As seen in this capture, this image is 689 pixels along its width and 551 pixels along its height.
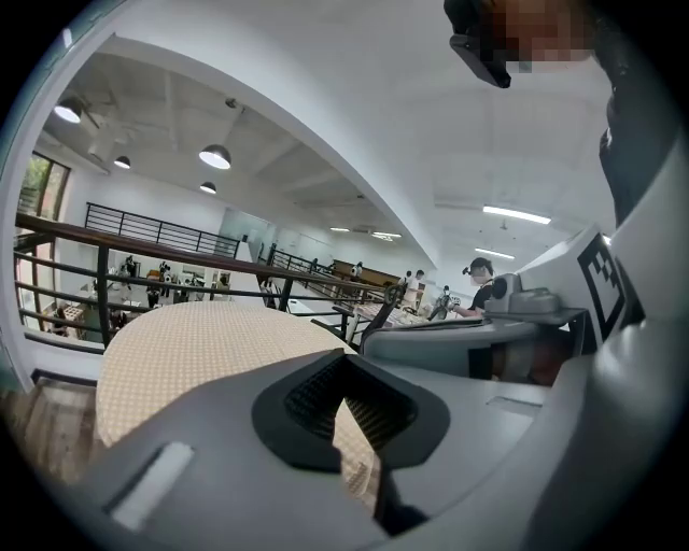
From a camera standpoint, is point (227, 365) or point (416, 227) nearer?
point (227, 365)

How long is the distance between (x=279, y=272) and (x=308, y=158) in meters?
4.296

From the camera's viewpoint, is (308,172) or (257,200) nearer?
(308,172)

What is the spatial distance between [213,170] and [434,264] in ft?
29.241

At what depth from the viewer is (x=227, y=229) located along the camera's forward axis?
6.201 meters

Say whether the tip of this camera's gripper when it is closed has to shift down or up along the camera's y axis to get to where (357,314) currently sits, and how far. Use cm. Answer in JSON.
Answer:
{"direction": "down", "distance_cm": 43.0}

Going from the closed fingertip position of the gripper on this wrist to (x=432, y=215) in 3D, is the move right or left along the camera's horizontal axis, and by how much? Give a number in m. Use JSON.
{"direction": "right", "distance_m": 2.672}

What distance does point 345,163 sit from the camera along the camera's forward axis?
153.1 cm

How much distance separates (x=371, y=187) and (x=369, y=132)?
772 mm

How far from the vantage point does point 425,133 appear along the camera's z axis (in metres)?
2.145

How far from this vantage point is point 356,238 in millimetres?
7895

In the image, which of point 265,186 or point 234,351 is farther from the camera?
point 265,186

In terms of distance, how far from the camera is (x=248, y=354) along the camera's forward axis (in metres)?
0.526

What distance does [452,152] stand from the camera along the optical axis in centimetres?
230.1

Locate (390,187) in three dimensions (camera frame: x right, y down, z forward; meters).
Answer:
(0.702, -1.319, 2.272)

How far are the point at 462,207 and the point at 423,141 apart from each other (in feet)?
8.018

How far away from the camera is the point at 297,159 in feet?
13.760

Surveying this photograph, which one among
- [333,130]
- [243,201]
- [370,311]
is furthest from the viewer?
[243,201]

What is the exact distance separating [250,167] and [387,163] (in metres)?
5.584

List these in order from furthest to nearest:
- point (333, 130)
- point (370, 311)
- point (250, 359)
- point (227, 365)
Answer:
1. point (370, 311)
2. point (333, 130)
3. point (250, 359)
4. point (227, 365)

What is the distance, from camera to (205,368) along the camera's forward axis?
0.370 metres

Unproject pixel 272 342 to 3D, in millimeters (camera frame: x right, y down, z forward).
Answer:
(-321, 312, 664)

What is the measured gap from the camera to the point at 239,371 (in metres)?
0.427

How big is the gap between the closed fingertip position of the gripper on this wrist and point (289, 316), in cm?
98.7

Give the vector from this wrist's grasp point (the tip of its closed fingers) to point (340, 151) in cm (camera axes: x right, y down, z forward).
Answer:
(-4.5, -128.8, 129.8)

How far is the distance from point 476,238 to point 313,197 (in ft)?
22.351

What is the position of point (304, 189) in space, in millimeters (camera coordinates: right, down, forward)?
(-1650, -3440, 6132)
